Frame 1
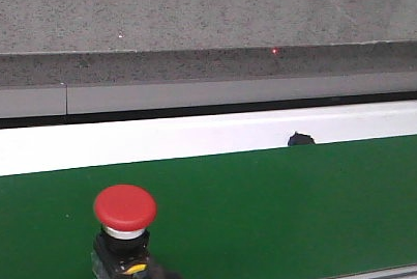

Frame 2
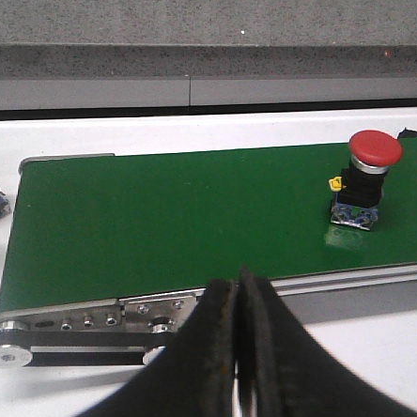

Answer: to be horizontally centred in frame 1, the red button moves right.
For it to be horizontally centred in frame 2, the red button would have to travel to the left.
